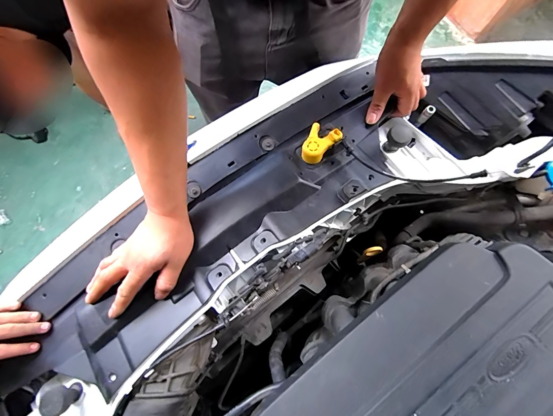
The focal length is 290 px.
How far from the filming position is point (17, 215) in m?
1.235

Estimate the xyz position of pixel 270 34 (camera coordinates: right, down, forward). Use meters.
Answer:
(-0.011, -0.318, 0.540)

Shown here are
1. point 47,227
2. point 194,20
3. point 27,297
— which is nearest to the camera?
point 27,297

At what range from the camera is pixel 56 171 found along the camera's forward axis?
126.5 cm

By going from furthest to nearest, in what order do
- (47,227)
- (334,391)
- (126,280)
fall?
(47,227) → (126,280) → (334,391)

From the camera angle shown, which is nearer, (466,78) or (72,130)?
(466,78)

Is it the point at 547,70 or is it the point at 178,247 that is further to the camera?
the point at 547,70

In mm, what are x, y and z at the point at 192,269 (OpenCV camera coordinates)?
(-126, 92, 437)

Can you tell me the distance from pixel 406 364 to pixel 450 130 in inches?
17.38

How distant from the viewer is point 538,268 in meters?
0.369

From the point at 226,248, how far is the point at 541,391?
41.7 cm

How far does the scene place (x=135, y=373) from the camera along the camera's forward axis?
0.405 metres

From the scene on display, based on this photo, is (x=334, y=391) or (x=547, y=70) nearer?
(x=334, y=391)

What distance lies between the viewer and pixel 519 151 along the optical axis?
0.516 m

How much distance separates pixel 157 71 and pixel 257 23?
27.1 cm

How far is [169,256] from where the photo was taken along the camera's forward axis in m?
0.401

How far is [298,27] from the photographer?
0.496 metres

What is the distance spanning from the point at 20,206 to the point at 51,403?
46.87 inches

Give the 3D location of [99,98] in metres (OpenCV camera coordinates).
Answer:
(-0.591, -0.363, 0.977)

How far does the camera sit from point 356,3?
53.7 cm

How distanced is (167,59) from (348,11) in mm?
385

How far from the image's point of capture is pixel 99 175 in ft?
4.190

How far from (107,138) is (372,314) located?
4.270 feet
